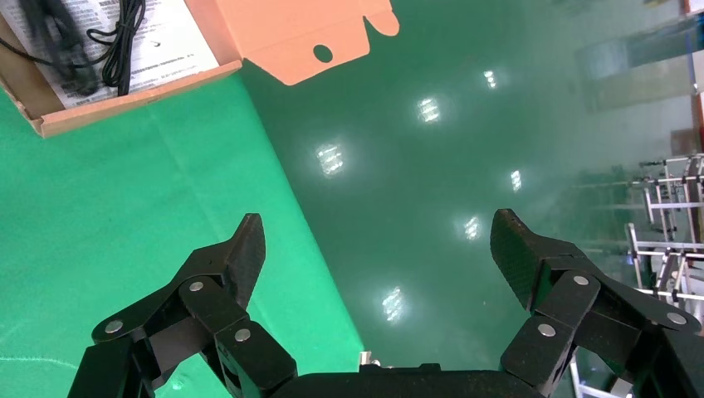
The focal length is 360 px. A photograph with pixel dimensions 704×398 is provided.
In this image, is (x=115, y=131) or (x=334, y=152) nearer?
(x=115, y=131)

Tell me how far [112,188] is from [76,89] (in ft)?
0.29

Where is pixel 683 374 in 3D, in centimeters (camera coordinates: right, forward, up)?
(6.9, 7.5, -3.6)

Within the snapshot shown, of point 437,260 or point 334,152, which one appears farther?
point 437,260

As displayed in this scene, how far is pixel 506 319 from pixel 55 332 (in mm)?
781

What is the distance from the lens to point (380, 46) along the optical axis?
57.8 cm

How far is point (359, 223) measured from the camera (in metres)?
0.53

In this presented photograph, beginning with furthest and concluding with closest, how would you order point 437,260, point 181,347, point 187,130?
point 437,260
point 187,130
point 181,347

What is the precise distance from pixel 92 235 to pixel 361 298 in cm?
33.3

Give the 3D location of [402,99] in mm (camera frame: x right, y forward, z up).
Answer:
(79, 602, 172)

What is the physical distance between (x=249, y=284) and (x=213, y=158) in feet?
0.98

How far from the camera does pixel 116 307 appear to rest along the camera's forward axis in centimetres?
32.5

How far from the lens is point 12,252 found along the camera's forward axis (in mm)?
283

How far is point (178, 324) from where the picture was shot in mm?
94

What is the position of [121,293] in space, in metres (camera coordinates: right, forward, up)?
(-0.213, 0.328, -0.083)

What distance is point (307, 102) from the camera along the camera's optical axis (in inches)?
18.78

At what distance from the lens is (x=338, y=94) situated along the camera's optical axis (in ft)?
1.68

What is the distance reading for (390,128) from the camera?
0.58 metres

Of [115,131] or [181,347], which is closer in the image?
[181,347]

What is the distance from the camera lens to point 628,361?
0.308 ft

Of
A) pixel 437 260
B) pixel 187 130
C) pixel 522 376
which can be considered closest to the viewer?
pixel 522 376

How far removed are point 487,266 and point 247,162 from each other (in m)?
0.56

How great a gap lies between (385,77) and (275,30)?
9.62 inches
